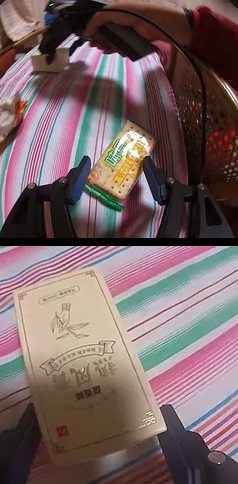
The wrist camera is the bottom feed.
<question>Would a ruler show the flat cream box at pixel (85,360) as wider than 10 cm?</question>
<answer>Nope.</answer>
